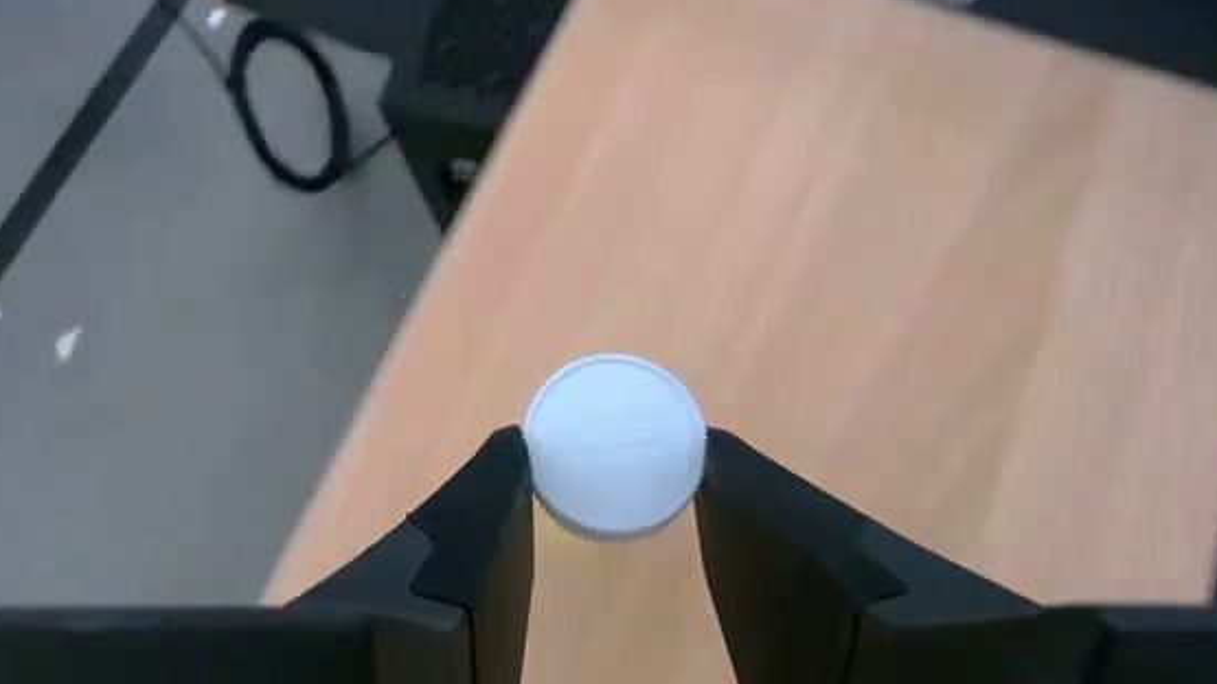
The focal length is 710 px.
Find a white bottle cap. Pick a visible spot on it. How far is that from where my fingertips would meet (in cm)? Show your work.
Where the fingertips would meet: pixel (617, 472), depth ≈ 11.0 cm
White bottle cap: pixel (617, 428), depth ≈ 10.0 cm
Ahead = object depth − fingertip depth = 10.0 − 11.0 = -1.0 cm
Right of the fingertips ≈ -0.1 cm
Down from the fingertips ≈ -0.8 cm
Distance = √(ahead² + right² + down²) = √((-1.0)² + (-0.1)² + (-0.8)²) = 1.3 cm
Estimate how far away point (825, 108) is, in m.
0.19
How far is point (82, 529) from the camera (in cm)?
114.2
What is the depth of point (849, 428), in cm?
16.1
